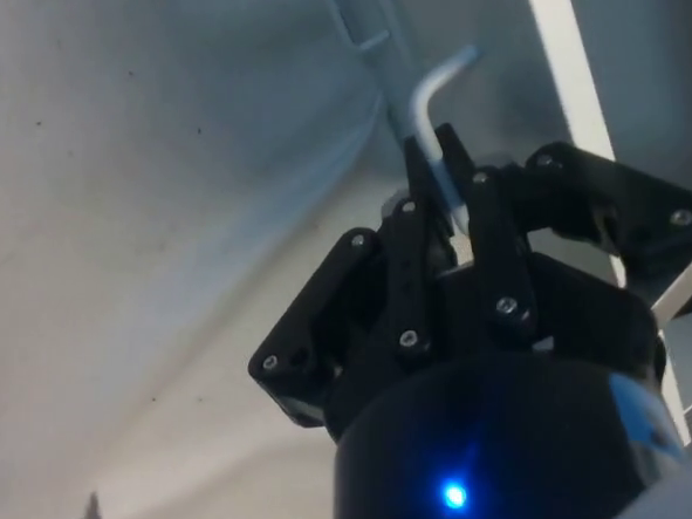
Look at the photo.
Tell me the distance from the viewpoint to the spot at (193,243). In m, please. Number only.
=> 0.523
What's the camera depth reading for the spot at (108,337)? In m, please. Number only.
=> 0.524
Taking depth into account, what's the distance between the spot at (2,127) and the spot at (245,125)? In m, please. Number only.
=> 0.154
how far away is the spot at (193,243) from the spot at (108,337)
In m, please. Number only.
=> 0.093
